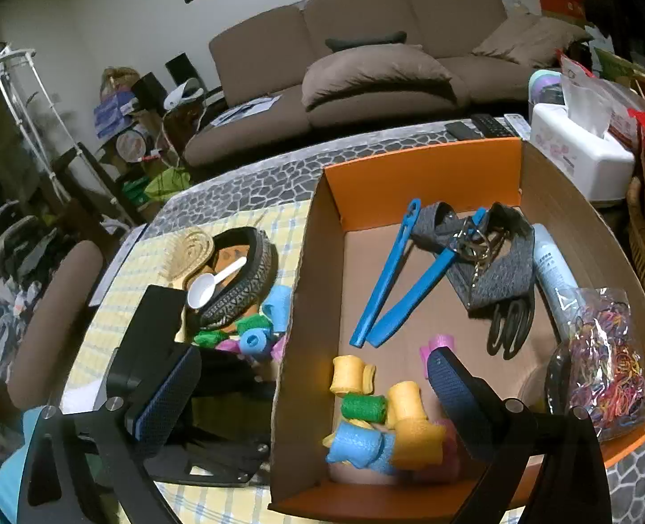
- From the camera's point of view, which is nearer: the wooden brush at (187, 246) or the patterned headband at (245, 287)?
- The patterned headband.
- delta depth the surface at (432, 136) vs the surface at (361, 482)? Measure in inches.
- 11.9 inches.
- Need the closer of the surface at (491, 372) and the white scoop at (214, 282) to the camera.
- The surface at (491, 372).
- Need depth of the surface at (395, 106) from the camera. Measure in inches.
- 32.1 inches.
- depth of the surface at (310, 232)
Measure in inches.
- 9.0 inches.
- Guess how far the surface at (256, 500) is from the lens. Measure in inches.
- 6.4 inches.
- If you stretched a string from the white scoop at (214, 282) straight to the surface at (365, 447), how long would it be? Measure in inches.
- 9.1 inches.
